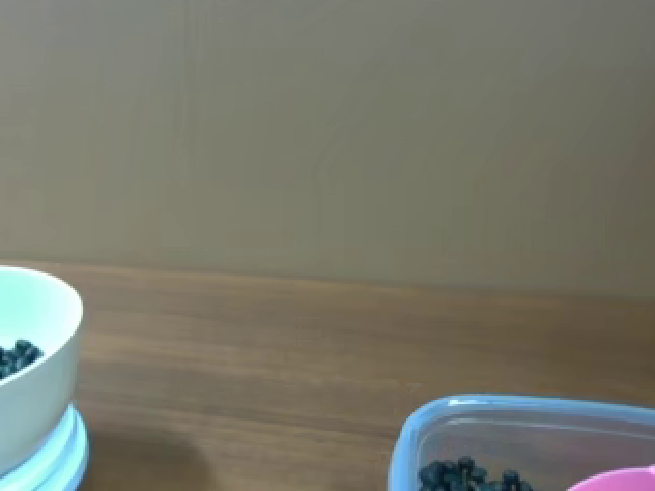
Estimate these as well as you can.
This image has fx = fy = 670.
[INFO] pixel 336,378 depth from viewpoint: 478 mm
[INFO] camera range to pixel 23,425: 306 mm
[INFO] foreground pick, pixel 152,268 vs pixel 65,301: pixel 65,301
